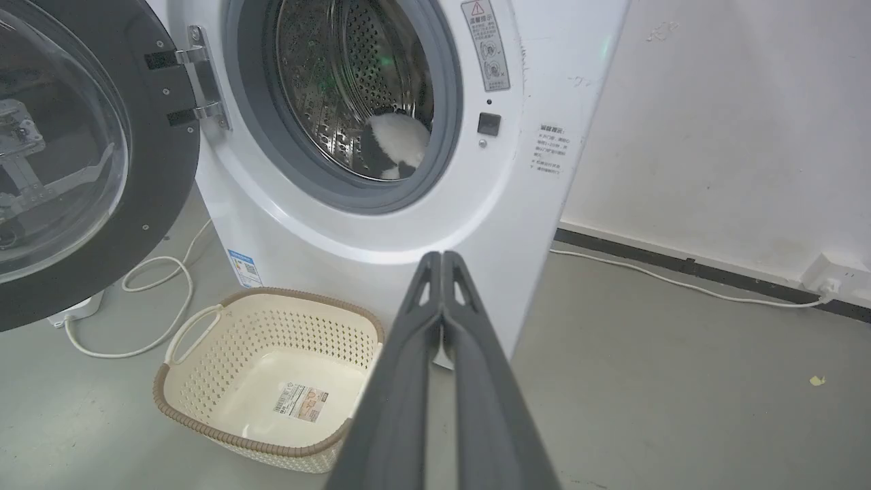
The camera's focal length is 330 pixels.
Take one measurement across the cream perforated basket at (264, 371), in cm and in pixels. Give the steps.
Real size ≈ 25.1 cm
Edges: (232, 450), (297, 291)
Size in pixels = √((297 - 232)² + (450 - 291)²) = 172 px
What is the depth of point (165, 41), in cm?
39.9
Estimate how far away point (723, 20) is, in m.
0.58
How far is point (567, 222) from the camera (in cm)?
93.2
